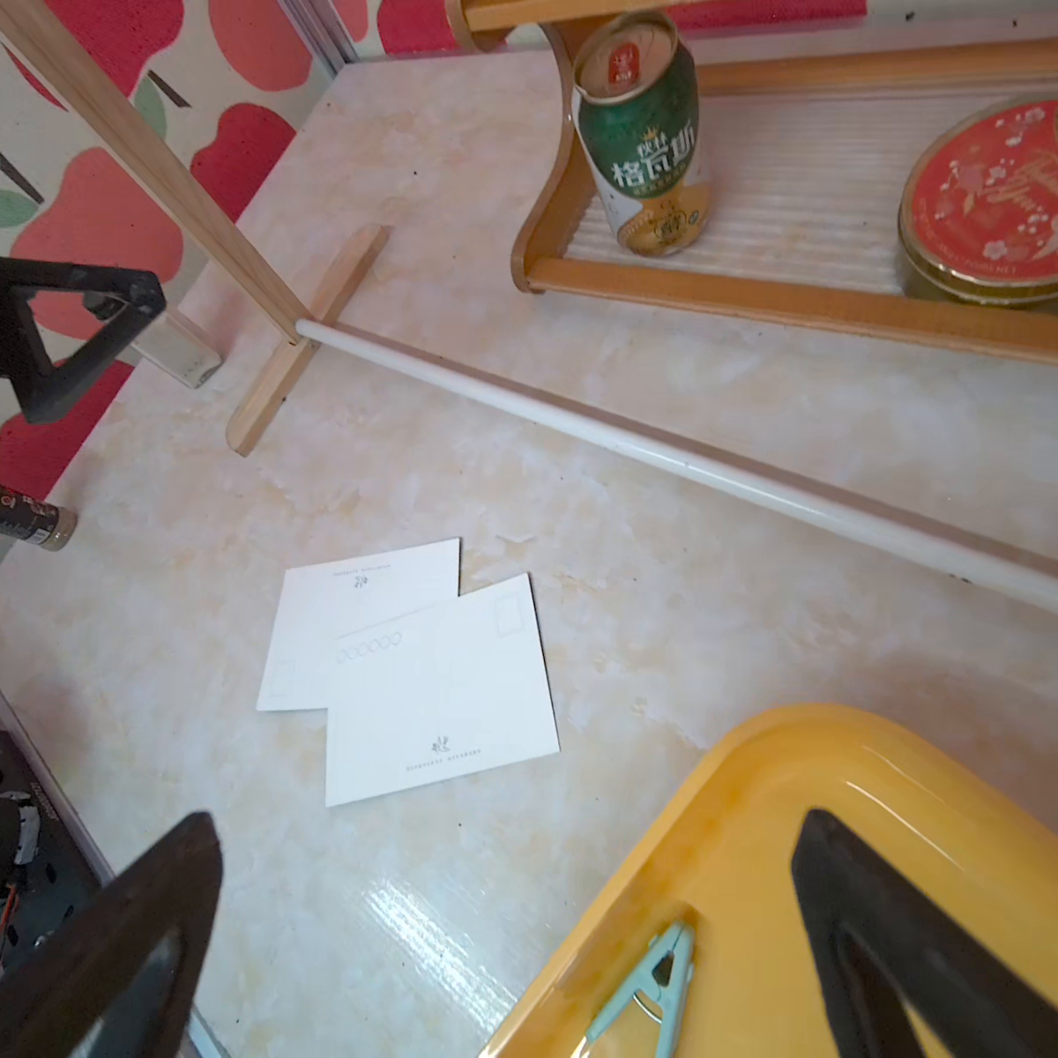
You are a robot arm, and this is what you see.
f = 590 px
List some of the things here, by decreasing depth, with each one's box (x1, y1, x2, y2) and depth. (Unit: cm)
1. wooden frame stand: [226, 225, 389, 456]; 51.1 cm
2. white postcard: [257, 539, 460, 711]; 40.6 cm
3. white postcard: [325, 574, 559, 807]; 34.0 cm
4. green beverage can: [573, 11, 709, 256]; 29.9 cm

